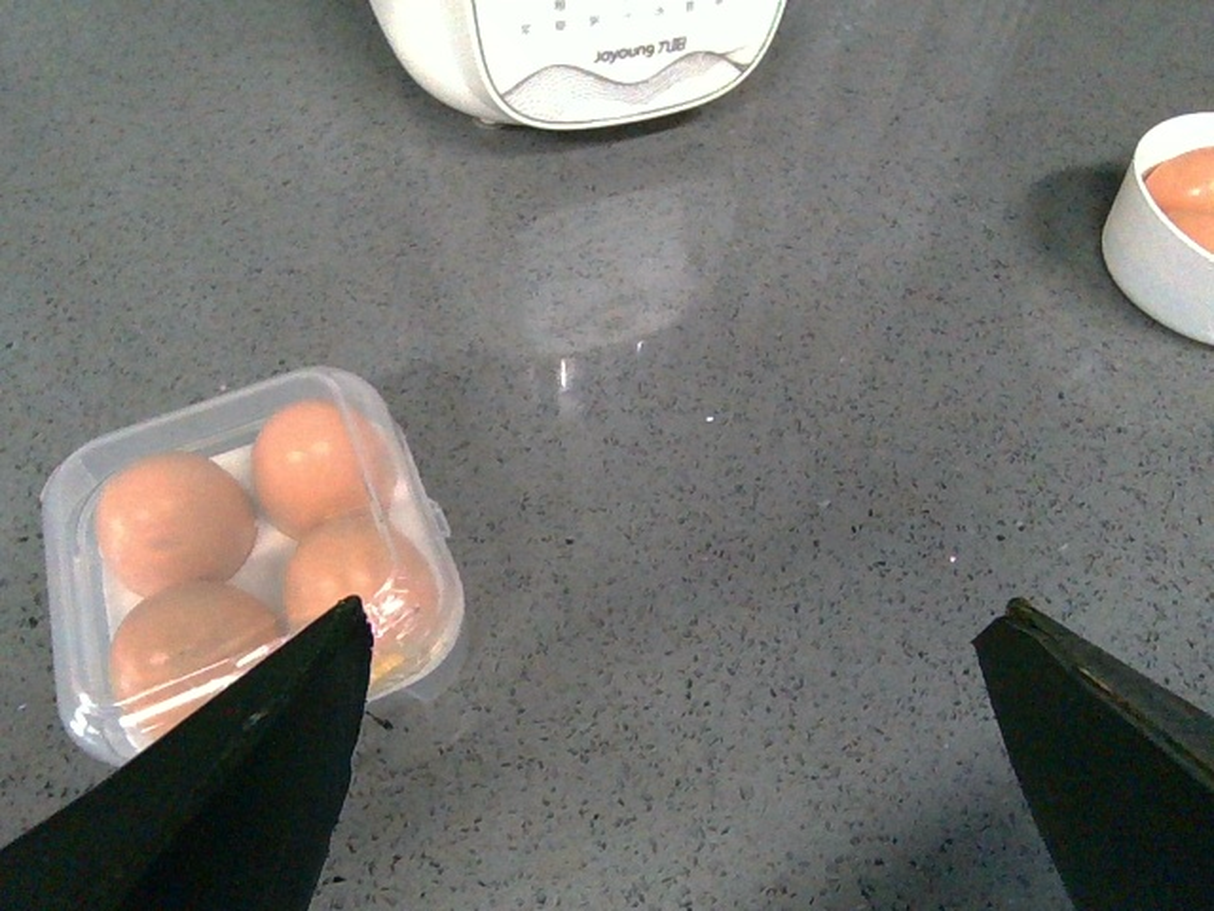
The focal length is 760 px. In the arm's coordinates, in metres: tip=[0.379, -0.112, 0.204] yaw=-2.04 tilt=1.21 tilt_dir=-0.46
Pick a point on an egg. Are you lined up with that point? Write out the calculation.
Egg: pixel (175, 517)
Going straight down, the gripper lands at: (639, 871)
Offset right in the picture ≈ -0.130 m
Offset up in the picture ≈ 0.072 m
Picture right, in the arm's axes = (cos(yaw), sin(yaw)) = (cos(-2.04), sin(-2.04)) = (-0.452, -0.892)
Picture up, in the arm's axes = (-sin(yaw), cos(yaw)) = (0.892, -0.452)
Move = offset right × picture right + offset up × picture up = -0.130 × (-0.452, -0.892) + 0.072 × (0.892, -0.452) = (0.123, 0.083) m
New position = tip + move = (0.379, -0.112) + (0.123, 0.083) = (0.502, -0.029) m
Distance to move = √(0.123² + 0.083²) = 0.148 m
Lined up (within 0.02 m)? 0.148 ≥ 0.02, so no
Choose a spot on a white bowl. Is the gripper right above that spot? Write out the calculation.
White bowl: pixel (1161, 270)
Going straight down, the gripper lands at: (639, 871)
Offset right in the picture ≈ 0.228 m
Offset up in the picture ≈ 0.224 m
Picture right, in the arm's axes = (cos(yaw), sin(yaw)) = (cos(-2.04), sin(-2.04)) = (-0.452, -0.892)
Picture up, in the arm's axes = (-sin(yaw), cos(yaw)) = (0.892, -0.452)
Move = offset right × picture right + offset up × picture up = 0.228 × (-0.452, -0.892) + 0.224 × (0.892, -0.452) = (0.097, -0.305) m
New position = tip + move = (0.379, -0.112) + (0.097, -0.305) = (0.476, -0.417) m
Distance to move = √(0.097² + (-0.305)²) = 0.320 m
Lined up (within 0.02 m)? 0.320 ≥ 0.02, so no
